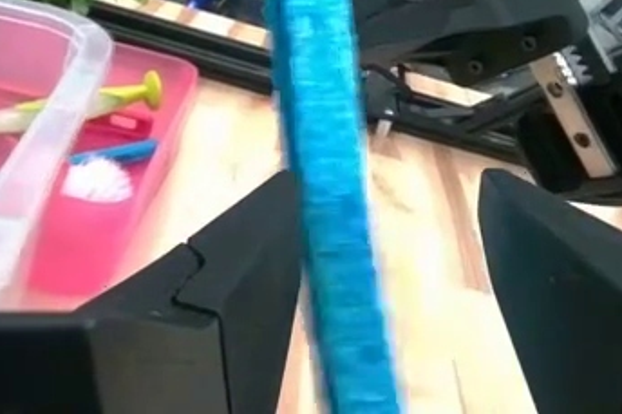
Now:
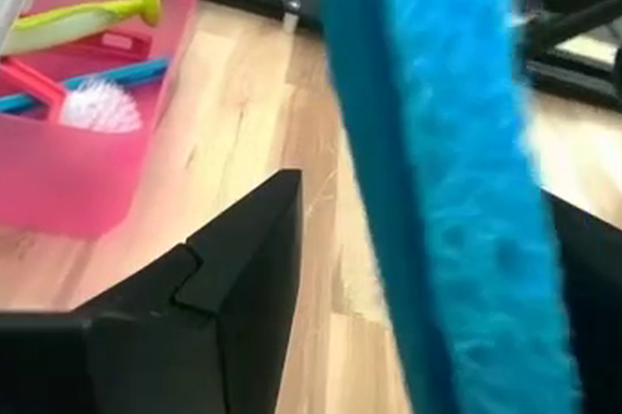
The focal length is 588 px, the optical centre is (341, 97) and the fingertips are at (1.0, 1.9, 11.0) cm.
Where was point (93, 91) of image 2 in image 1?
[93, 166]
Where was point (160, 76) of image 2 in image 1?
[152, 153]
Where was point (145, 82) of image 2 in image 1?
[141, 158]
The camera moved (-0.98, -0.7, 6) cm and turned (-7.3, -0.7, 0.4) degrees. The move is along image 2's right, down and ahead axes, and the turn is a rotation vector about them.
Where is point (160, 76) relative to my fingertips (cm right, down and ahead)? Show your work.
Match in image 1: (152, 153)
Lens distortion: too large to triangulate
Depth: about 32.5 cm
Right of the camera = (x - centre x) * depth / focal length = (160 - 341) * 32.5 / 588 = -10.0 cm
Down from the camera = (y - centre y) * depth / focal length = (76 - 97) * 32.5 / 588 = -1.2 cm
Offset = (right, down, depth) - fingertips = (-10.0, -1.2, 32.5) - (1.0, 1.9, 11.0) = (-11.0, -3.1, 21.5) cm
Would closing now pinch that exact spot? no
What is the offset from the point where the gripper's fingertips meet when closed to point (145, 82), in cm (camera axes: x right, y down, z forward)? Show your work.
Match in image 1: (141, 158)
Lens distortion: small
With the camera's turn undone = (141, 158) rotated by (7.3, 0.7, -0.4) degrees = (150, 84)
Shift in x = 150 - 145 = 5 px, too small to triangulate
Depth: about 32.3 cm
Right of the camera = (x - centre x) * depth / focal length = (145 - 341) * 32.3 / 588 = -10.8 cm
Down from the camera = (y - centre y) * depth / focal length = (82 - 97) * 32.3 / 588 = -0.8 cm
Offset = (right, down, depth) - fingertips = (-10.8, -0.8, 32.3) - (1.0, 1.9, 11.0) = (-11.8, -2.7, 21.3) cm
Would closing now pinch that exact spot? no
